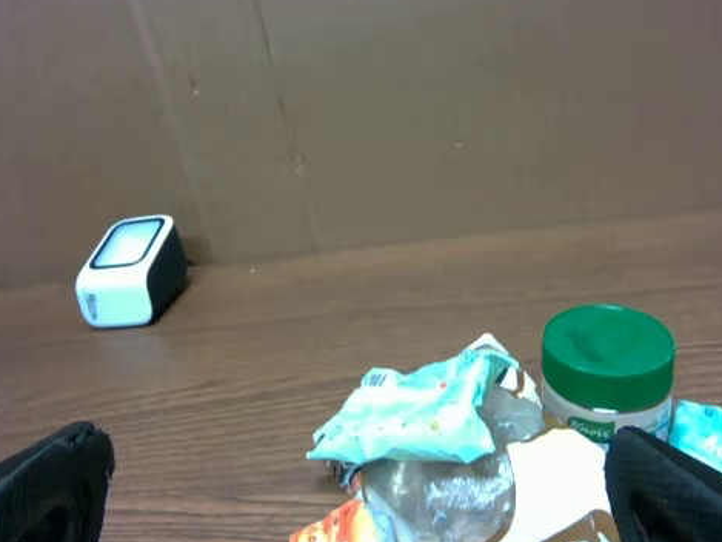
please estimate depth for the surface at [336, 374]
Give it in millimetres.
Approximately 415 mm.
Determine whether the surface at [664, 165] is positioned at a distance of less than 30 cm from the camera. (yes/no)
no
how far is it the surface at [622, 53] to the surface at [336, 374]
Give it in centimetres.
Close to 43.2 cm.
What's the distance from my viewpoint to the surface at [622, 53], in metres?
About 0.503 m from the camera.
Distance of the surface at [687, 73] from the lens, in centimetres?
The depth is 50.3 cm.
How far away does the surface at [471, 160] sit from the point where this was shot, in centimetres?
Roughly 57.4 cm from the viewpoint.
